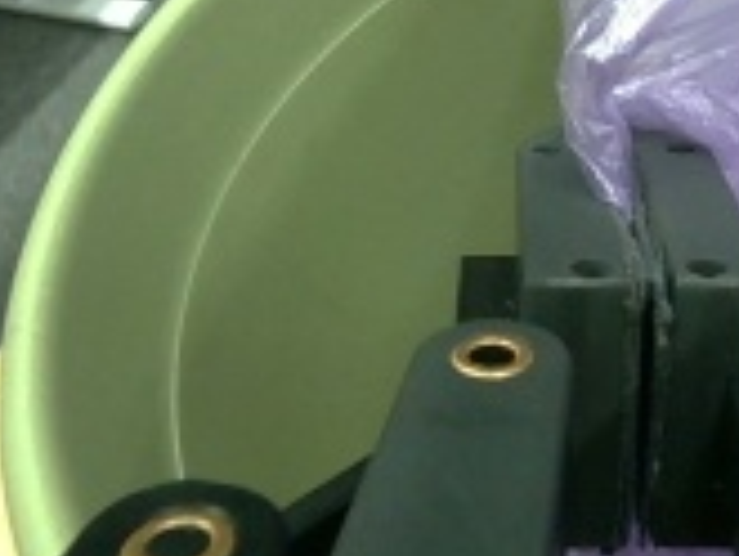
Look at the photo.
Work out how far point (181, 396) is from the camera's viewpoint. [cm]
Point (181, 396) sits about 18 centimetres away.

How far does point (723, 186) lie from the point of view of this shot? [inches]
Depth: 4 inches.

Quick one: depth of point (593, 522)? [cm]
I'd say 9 centimetres.

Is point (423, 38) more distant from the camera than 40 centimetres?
No.

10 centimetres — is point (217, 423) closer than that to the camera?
No.

